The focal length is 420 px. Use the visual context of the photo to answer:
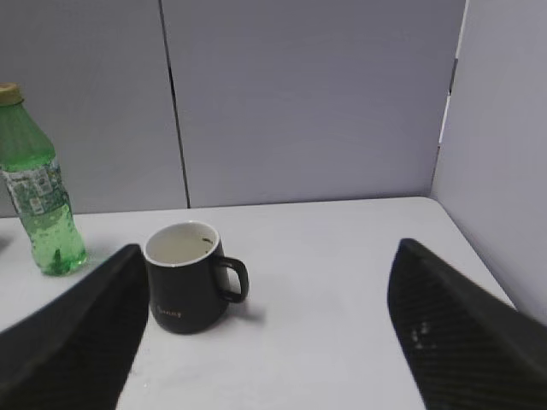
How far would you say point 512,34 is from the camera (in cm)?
46.8

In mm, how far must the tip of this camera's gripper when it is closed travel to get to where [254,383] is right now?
312

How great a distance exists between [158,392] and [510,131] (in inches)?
18.18

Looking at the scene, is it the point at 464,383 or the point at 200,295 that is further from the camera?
the point at 200,295

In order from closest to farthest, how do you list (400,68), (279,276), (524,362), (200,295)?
(524,362), (200,295), (279,276), (400,68)

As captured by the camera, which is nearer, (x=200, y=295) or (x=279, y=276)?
(x=200, y=295)

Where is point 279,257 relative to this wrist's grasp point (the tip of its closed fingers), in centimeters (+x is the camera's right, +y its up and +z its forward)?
(0.7, -6.3, 42.2)

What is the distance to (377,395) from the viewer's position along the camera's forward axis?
377 mm

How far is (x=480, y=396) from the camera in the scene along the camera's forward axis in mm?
76

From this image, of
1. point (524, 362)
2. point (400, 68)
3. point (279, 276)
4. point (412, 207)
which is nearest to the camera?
point (524, 362)

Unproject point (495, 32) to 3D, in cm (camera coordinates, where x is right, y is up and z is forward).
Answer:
(26.0, 18.5, 49.9)

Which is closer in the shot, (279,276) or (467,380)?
(467,380)

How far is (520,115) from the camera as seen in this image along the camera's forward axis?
0.464 m

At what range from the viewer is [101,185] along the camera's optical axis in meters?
0.643

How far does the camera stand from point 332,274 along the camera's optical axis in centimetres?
51.2

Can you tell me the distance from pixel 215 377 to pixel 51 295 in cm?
24.1

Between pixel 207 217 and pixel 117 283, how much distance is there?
541mm

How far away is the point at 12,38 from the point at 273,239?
1.383 ft

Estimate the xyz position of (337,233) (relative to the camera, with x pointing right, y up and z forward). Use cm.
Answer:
(8.6, -6.1, 58.3)

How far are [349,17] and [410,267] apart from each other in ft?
1.629

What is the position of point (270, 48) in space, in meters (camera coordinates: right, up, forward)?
(-0.006, 0.185, 0.551)

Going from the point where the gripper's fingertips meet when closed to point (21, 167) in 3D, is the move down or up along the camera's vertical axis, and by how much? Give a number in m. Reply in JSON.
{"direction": "up", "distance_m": 0.049}

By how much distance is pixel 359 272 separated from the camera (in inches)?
20.20

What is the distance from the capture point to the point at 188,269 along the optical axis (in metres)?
0.408

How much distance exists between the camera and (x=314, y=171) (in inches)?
25.44

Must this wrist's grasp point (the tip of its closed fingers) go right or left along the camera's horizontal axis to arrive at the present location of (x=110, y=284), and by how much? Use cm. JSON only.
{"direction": "left", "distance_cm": 3.6}

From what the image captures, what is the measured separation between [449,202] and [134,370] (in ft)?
1.574
